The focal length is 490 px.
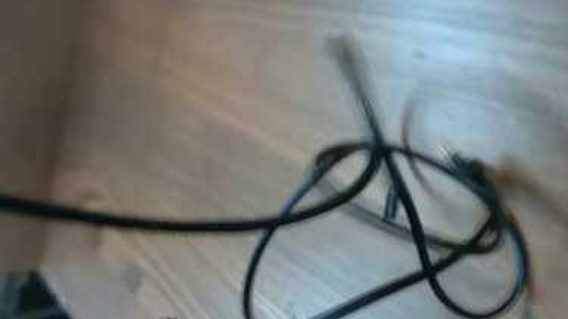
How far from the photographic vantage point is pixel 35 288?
2.359 m

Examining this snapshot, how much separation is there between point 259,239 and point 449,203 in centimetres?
20.9

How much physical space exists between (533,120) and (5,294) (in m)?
2.512

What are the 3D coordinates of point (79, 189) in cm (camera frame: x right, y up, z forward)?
(-31.2, -4.8, 80.1)

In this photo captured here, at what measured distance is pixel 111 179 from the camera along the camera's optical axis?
72.4 cm

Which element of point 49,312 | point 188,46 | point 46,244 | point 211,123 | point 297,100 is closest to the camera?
point 297,100

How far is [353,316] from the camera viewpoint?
0.393 meters

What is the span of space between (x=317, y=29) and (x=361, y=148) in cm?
11.9

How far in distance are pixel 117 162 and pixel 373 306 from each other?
18.02 inches

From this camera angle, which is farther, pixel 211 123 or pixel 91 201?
pixel 91 201

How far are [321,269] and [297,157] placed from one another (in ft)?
0.336

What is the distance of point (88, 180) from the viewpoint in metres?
0.779

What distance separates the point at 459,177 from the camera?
0.329 metres

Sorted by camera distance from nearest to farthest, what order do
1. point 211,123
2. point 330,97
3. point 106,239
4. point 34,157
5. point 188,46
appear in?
point 330,97
point 211,123
point 188,46
point 106,239
point 34,157

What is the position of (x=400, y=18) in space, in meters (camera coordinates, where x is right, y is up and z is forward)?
(0.090, 0.108, 0.372)

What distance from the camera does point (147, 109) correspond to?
0.653 metres

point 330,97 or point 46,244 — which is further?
point 46,244

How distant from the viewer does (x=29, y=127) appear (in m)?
0.832

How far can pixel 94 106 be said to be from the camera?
2.520ft

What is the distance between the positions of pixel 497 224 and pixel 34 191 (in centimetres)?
78.4

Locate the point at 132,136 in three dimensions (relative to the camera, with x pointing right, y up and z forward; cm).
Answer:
(-19.7, 2.9, 68.2)

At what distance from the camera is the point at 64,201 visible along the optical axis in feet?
2.776

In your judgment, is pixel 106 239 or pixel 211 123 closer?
pixel 211 123
